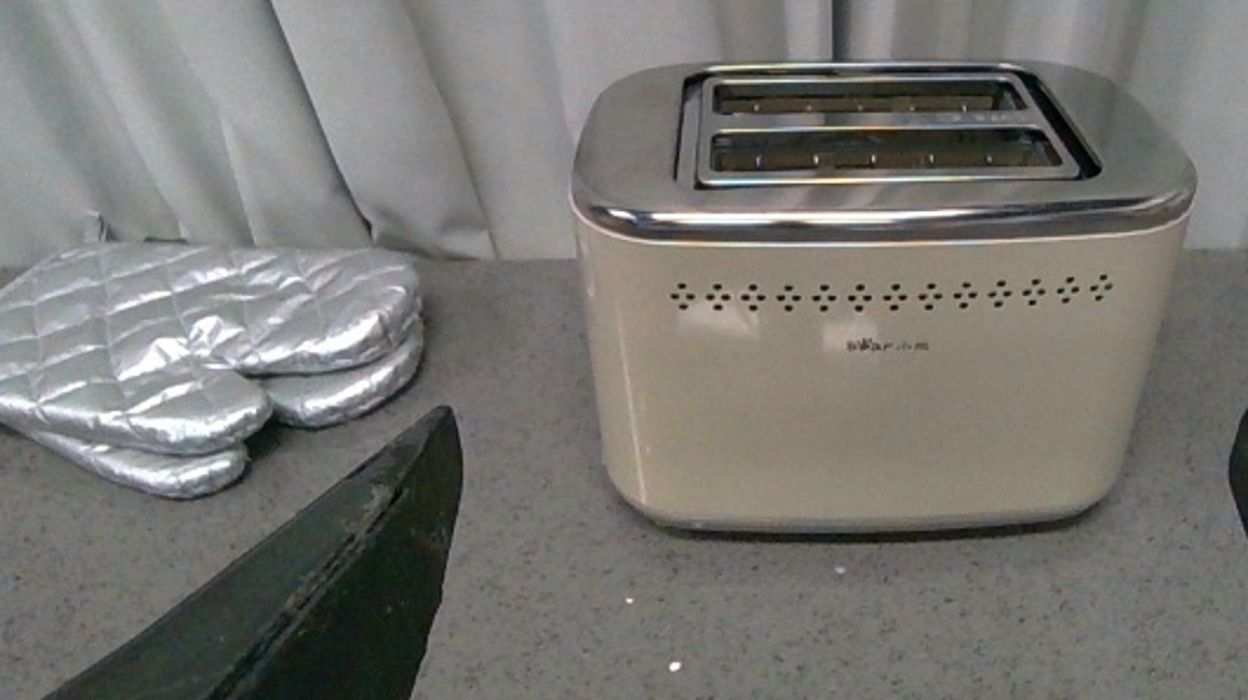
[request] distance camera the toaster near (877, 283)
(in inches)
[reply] It's about 13.7 in away.
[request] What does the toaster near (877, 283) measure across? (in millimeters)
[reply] Probably around 232 mm.
